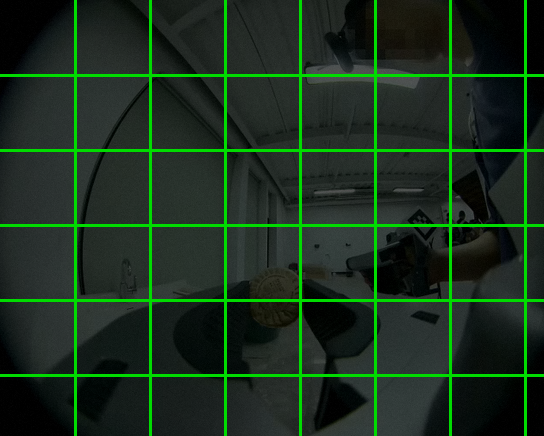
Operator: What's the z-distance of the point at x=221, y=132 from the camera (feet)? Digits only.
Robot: 5
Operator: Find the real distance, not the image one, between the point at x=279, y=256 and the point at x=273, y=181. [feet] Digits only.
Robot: 7
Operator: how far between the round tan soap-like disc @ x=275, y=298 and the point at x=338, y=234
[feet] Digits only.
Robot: 16
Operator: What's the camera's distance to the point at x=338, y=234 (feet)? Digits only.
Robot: 14
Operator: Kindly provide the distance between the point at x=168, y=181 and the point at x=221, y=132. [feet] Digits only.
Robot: 3
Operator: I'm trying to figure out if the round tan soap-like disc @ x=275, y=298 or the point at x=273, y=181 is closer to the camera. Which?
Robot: round tan soap-like disc @ x=275, y=298
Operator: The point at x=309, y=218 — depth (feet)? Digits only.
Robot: 15
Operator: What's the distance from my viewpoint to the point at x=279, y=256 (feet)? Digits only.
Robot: 12
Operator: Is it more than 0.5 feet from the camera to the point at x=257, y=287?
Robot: No.
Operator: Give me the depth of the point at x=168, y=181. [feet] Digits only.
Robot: 3
